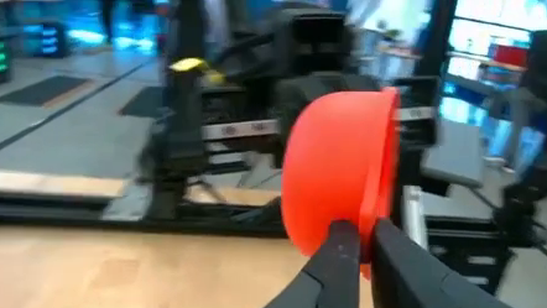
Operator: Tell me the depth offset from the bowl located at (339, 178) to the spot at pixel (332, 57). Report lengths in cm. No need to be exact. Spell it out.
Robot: Twenty centimetres.
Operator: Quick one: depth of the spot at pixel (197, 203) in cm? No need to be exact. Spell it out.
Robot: Sixty-five centimetres.
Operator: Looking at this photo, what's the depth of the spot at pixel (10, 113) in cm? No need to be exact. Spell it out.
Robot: Three hundred seventy-two centimetres.
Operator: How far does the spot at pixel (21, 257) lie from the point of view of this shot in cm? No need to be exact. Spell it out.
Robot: Fifty-three centimetres.
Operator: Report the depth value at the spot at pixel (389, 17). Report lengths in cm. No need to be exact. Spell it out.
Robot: Four hundred forty-six centimetres.
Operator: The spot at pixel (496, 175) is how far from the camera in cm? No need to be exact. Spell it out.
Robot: Three hundred fifty centimetres.
